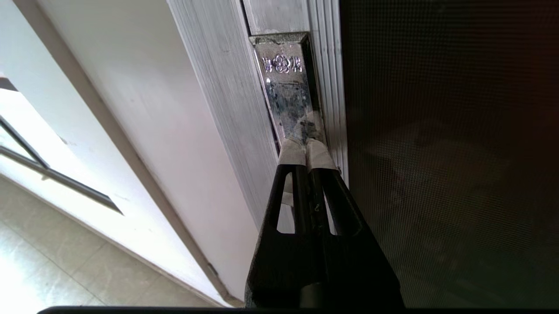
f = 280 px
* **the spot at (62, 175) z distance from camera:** 1.810 m
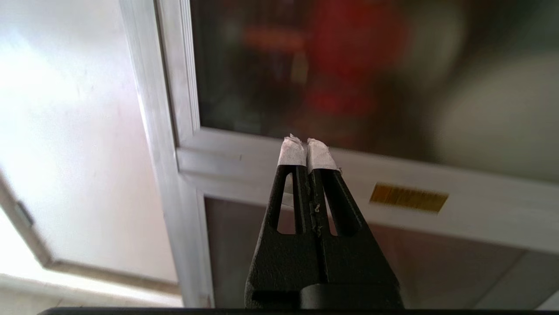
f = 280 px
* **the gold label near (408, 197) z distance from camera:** 0.377 m
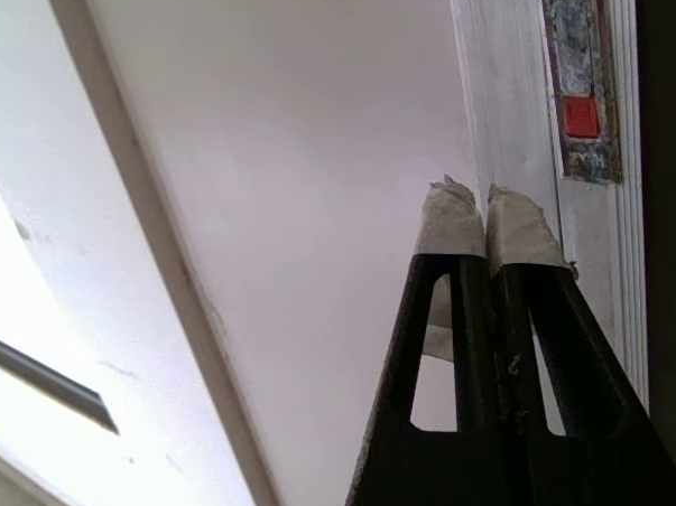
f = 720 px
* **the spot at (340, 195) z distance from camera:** 0.749 m
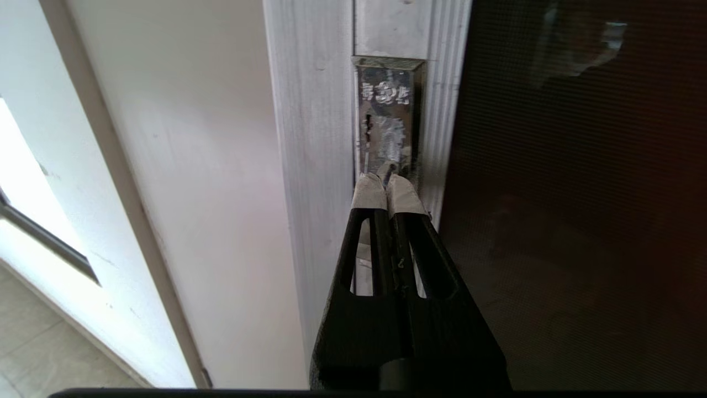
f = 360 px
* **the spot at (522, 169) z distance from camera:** 0.311 m
